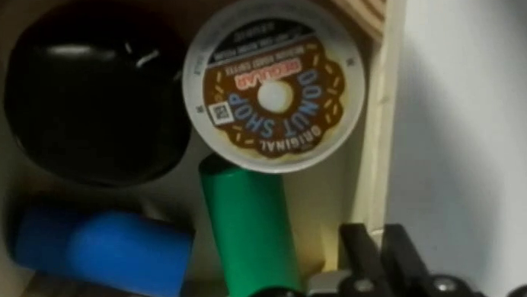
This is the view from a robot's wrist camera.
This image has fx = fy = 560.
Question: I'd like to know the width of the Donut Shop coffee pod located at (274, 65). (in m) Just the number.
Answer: 0.049

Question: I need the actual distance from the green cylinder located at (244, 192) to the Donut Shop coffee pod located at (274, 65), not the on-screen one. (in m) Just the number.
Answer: 0.054

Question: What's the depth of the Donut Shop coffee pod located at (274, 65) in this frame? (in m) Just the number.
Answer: 0.149

